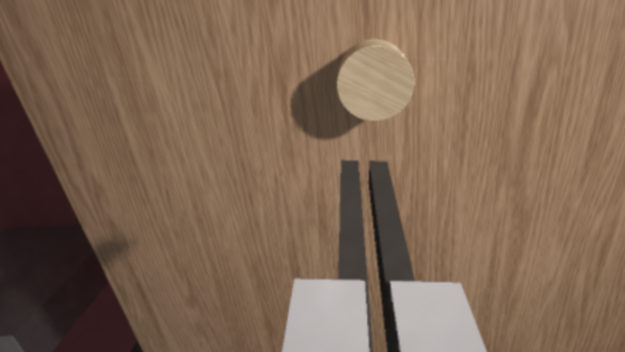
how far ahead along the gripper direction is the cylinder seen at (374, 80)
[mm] The forward offset of the cylinder seen at (374, 80) from the gripper's fingertips along the gripper's axis is 124 millimeters.
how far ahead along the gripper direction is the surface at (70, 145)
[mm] The forward offset of the surface at (70, 145) from the gripper's fingertips along the gripper's axis is 161 millimeters.
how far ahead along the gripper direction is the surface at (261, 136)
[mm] The forward offset of the surface at (261, 136) from the gripper's fingertips along the gripper's axis is 158 millimeters.
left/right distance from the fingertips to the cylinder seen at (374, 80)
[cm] I need to move sideways to line up with the cylinder seen at (374, 80), and the move is 1.5 centimeters to the right.
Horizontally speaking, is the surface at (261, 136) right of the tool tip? No
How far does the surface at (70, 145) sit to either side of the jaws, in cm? The left/right gap between the gripper fingers and the surface at (70, 145) measures 27.4 centimeters to the left.
